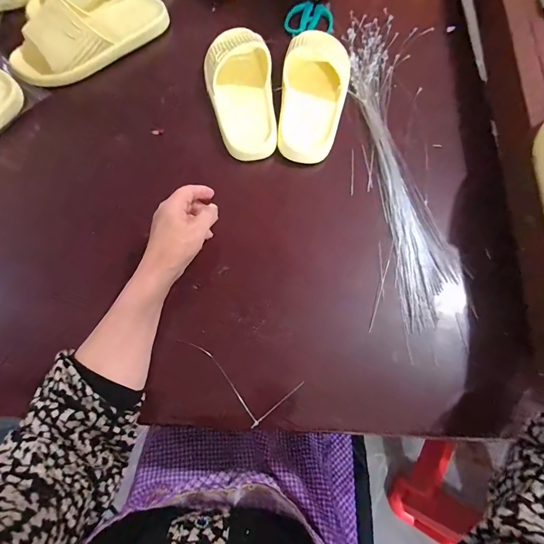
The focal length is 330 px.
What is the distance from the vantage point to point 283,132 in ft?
1.602

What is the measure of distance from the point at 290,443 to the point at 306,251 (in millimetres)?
346

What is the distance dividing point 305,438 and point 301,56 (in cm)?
63.2

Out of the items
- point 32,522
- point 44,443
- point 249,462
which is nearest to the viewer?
point 32,522

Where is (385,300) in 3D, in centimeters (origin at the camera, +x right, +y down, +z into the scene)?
(14.5, 3.7, 42.4)

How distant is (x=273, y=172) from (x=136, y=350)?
0.307 meters

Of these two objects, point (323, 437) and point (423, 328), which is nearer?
point (423, 328)

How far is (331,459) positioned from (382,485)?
2.058ft

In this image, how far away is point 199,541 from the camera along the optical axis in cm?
25.2

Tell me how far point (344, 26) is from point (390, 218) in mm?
396

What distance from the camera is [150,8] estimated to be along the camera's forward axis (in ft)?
1.880

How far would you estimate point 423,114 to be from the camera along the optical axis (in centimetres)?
52.6

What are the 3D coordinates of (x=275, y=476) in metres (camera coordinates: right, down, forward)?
(0.005, 0.337, 0.542)

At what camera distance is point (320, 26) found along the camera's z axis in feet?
1.940

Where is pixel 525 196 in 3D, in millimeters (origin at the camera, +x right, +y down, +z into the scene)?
(328, -98, 427)

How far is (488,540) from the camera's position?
23.9cm

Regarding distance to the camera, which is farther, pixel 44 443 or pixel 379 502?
pixel 379 502

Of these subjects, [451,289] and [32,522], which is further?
[451,289]

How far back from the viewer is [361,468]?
604mm

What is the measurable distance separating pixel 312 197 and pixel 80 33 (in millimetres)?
436

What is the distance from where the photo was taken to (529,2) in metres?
0.510

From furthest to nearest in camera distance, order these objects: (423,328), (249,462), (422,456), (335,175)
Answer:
(422,456), (249,462), (335,175), (423,328)

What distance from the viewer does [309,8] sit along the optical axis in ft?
2.000
